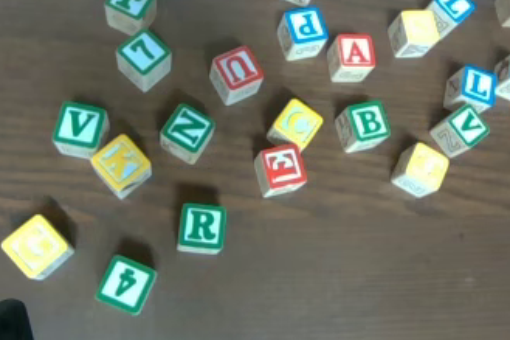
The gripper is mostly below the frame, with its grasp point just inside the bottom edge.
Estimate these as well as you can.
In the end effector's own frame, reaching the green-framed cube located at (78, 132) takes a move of 5.2 inches to the left, 2.7 inches down and 9.6 inches forward.
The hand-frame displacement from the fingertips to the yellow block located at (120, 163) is 4.0 inches to the left, 3.4 inches down and 9.2 inches forward.
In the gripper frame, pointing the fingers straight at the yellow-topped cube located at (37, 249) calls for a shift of 5.8 inches to the left and 4.9 inches down.
